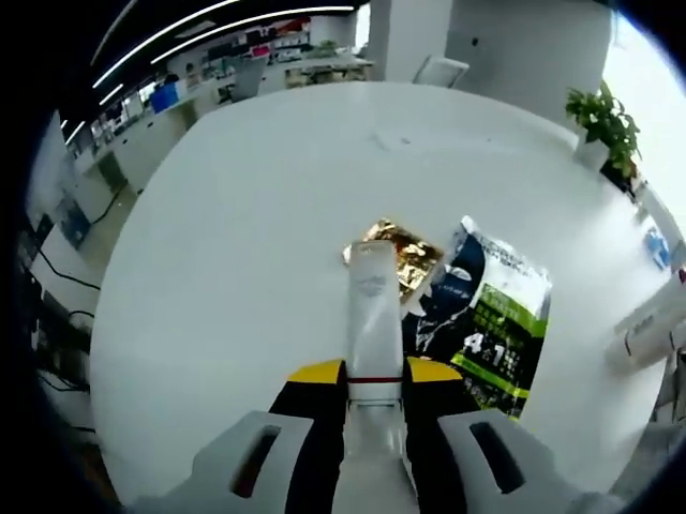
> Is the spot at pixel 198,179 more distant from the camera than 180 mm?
yep
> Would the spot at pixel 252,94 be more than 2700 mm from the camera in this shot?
nope
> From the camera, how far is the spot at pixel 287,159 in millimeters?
274 mm
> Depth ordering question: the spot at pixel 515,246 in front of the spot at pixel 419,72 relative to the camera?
yep
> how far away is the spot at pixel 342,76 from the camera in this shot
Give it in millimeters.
2497 mm
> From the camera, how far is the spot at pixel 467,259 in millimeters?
185 mm
